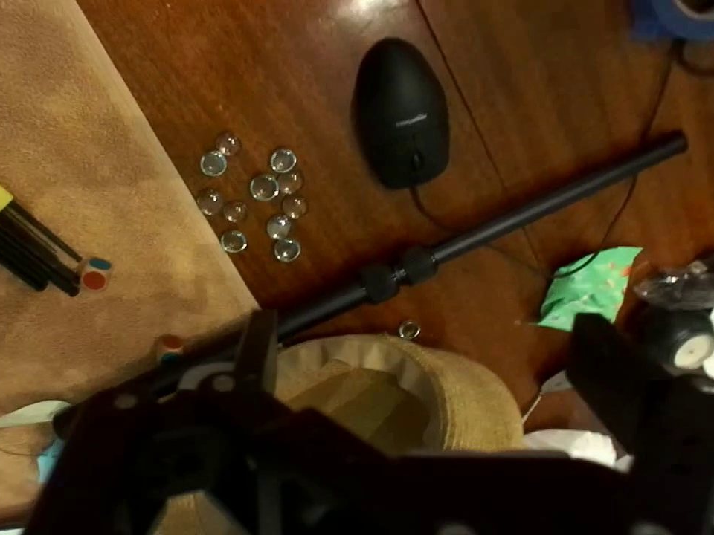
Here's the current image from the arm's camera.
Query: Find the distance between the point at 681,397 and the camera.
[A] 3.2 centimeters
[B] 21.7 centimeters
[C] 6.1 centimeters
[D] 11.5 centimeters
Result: [D]
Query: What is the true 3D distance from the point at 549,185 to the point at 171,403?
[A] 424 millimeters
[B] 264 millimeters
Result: [A]
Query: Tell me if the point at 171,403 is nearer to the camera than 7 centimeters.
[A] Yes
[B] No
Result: [B]
